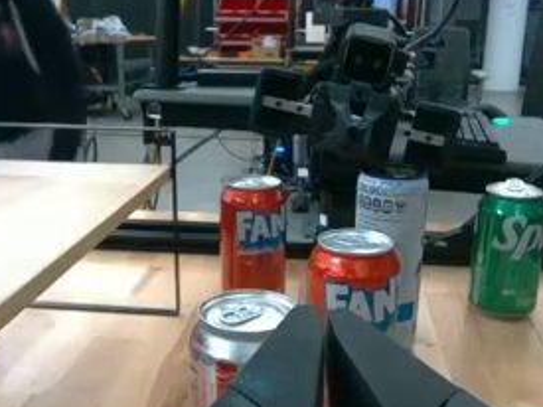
If only the right half of the picture were kept, would the green can @ (512, 206) be cropped out? Format: JSON -> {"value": "no"}
To drag the silver-topped can @ (245, 313) away from the green can @ (512, 206), should I pull it leftward in the picture? Format: JSON -> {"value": "yes"}
If the camera fired its flash, would the red-and-white can @ (253, 198) catch more of that light than the silver-topped can @ (245, 313)? Format: JSON -> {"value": "no"}
